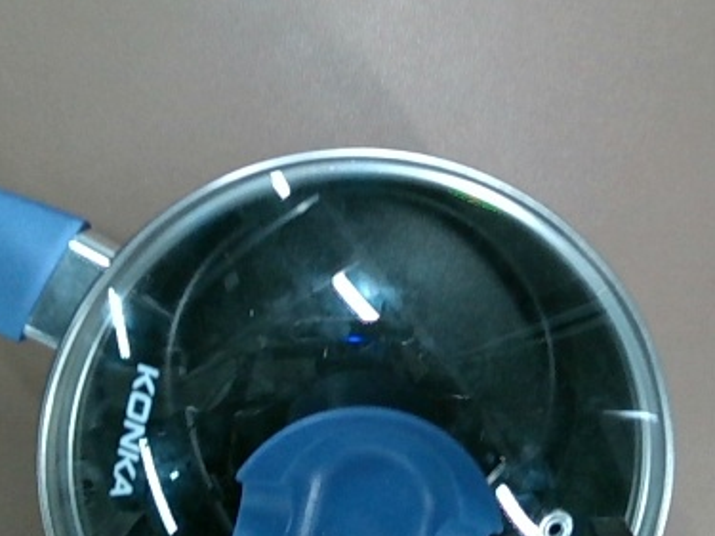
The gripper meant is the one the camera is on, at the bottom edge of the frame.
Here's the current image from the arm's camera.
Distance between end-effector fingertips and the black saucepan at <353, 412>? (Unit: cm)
2.6
